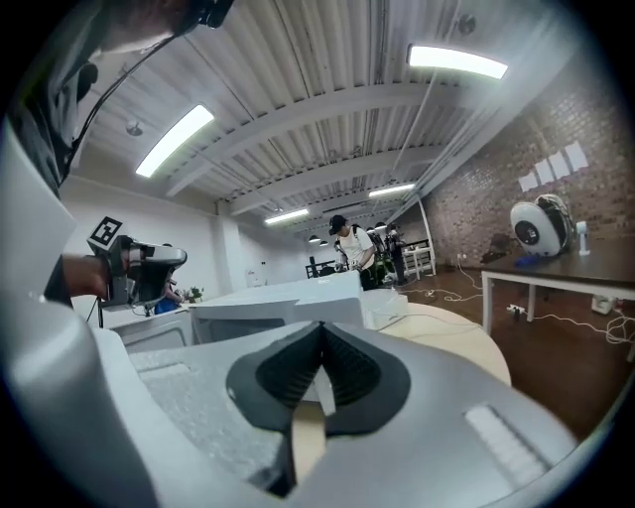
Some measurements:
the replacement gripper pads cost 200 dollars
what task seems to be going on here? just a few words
gripping a flat, light tan object
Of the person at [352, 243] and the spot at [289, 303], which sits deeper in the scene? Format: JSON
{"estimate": "person"}
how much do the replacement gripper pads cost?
the replacement gripper pads cost 200 dollars.
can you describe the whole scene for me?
it's a fisheye view of a big indoor workspace with a white beamed ceiling, long bright lights and a brick wall on the right. a gripper with dark pads is in the foreground, and a few people are around, including one in a dark cap further back. on the right there's a table with a rounded white object on it and cables on the floor below.
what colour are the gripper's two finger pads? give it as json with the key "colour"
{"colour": "black"}
